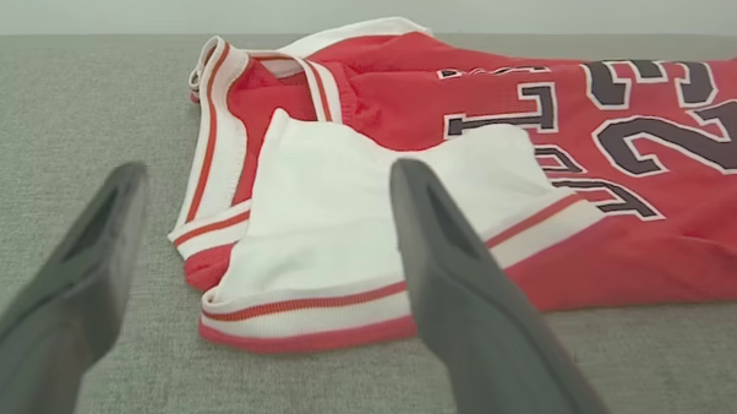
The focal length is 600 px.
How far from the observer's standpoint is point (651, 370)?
23.8cm

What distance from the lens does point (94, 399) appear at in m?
0.195

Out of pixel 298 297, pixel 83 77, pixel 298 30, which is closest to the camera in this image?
pixel 298 297

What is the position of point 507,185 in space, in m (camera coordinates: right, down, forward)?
(0.057, -0.010, 0.263)

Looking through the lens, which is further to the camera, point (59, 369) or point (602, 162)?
point (602, 162)

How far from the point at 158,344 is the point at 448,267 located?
6.28 inches

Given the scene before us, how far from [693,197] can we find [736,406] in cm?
10.5

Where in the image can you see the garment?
(580, 174)

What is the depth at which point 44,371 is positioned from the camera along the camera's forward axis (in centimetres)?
6.6

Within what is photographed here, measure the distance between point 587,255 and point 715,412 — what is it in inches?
2.61

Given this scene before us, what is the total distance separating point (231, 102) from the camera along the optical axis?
30.0cm

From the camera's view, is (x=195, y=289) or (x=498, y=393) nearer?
(x=498, y=393)

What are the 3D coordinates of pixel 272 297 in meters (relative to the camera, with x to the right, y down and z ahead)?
(-0.033, 0.031, 0.206)

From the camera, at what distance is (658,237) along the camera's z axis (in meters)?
0.251

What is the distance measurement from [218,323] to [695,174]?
9.71 inches

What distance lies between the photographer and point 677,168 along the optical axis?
0.322 m

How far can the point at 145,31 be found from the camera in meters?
0.604

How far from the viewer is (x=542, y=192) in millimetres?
257
